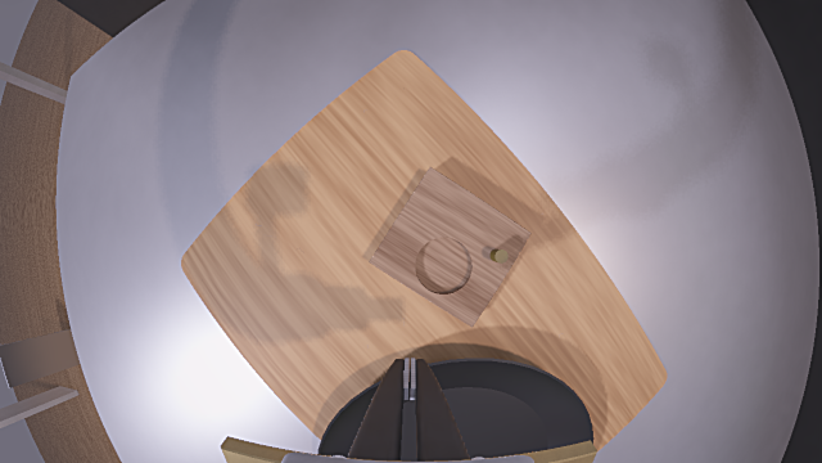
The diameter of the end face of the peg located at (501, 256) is 8 mm.
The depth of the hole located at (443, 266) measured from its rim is 6 mm.
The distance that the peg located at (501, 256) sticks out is 15 mm.
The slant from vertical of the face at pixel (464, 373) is 55°.
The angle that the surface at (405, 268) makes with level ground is 0°.
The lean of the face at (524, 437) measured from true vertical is 90°.
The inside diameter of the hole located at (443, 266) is 37 mm.
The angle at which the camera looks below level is 88°.
